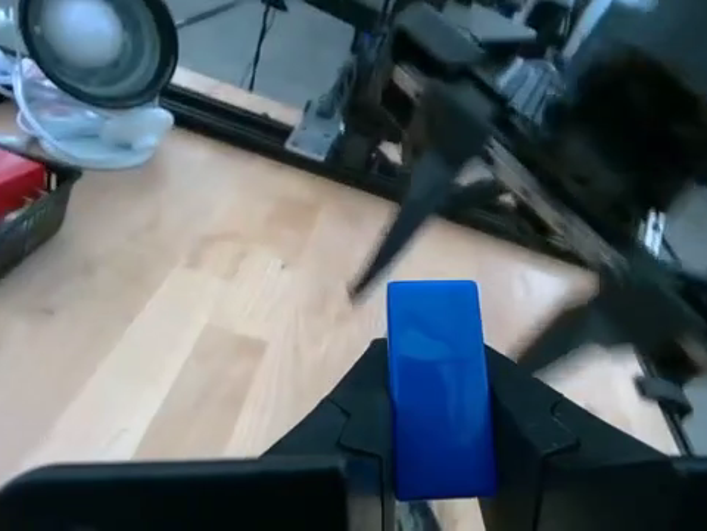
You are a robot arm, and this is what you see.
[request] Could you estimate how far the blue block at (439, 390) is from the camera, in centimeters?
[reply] 7.9
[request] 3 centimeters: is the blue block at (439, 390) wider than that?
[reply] Nope
